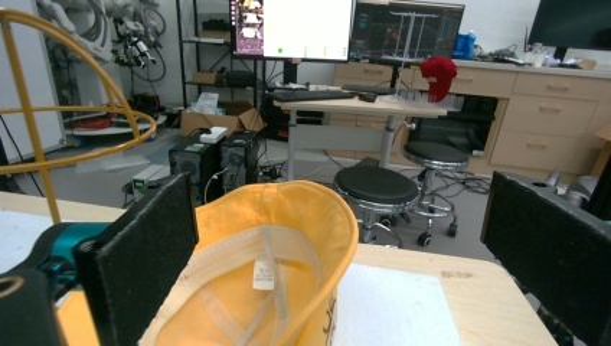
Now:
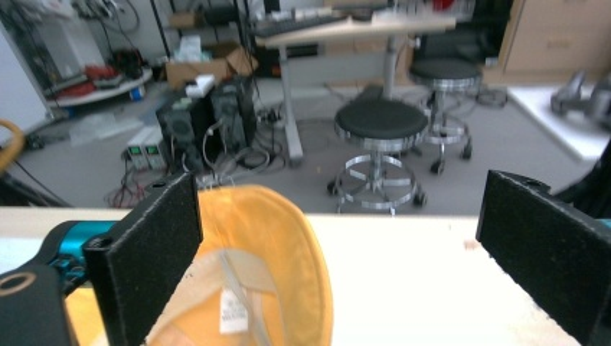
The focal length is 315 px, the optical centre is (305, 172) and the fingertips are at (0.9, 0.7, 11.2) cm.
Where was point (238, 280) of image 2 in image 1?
[272, 251]
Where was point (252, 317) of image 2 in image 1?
[278, 282]
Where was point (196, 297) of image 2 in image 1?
[234, 263]
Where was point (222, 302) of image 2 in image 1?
[255, 268]
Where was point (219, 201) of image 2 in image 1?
[266, 190]
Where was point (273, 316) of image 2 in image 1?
[294, 282]
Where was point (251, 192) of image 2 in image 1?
[295, 184]
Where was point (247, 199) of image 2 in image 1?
[291, 188]
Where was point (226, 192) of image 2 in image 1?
[272, 185]
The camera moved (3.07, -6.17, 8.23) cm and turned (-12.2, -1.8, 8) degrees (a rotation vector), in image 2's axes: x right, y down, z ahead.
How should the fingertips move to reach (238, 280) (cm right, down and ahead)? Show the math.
Same point in image 1: (272, 251)
Lens distortion: small
Corrected for the turn = (272, 251) rotated by (12.2, 1.8, -8) degrees = (289, 185)
Shift in y = 185 - 280 = -95 px
Pixels from centre = 185 - 172 = 13 px
Depth = (focal length × move down - pixels from centre × move ahead) / shift = (315 × (-6.17) - 13 × 8.23) / (-95) = (-1943.55 - 106.99) / (-95) = -2050.54 / (-95) = 21.6 cm
Right of the camera = (x - centre x) × depth / focal length = (238 - 305) × 21.6 / 315 = -4.6 cm
Down from the camera = (y - centre y) × depth / focal length = (280 - 172) × 21.6 / 315 = 7.4 cm
From the fingertips = (right, down, depth) - fingertips = (-4.6, 7.4, 21.6) - (0.9, 0.7, 11.2) = (-5.5, 6.7, 10.4) cm
Would the fingertips close on that exact spot? no
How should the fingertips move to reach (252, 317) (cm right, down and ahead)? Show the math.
Same point in image 1: (278, 282)
Lens distortion: small
Corrected for the turn = (278, 282) rotated by (12.2, 1.8, -8) degrees = (299, 213)
Shift in y = 213 - 317 = -104 px
Pixels from centre = 213 - 172 = 41 px
Depth = (focal length × move down - pixels from centre × move ahead) / shift = (315 × (-6.17) - 41 × 8.23) / (-104) = (-1943.55 - 337.43) / (-104) = -2280.98 / (-104) = 21.9 cm
Right of the camera = (x - centre x) × depth / focal length = (252 - 305) × 21.9 / 315 = -3.7 cm
Down from the camera = (y - centre y) × depth / focal length = (317 - 172) × 21.9 / 315 = 10.1 cm
From the fingertips = (right, down, depth) - fingertips = (-3.7, 10.1, 21.9) - (0.9, 0.7, 11.2) = (-4.6, 9.4, 10.7) cm
Would the fingertips close on that exact spot? no
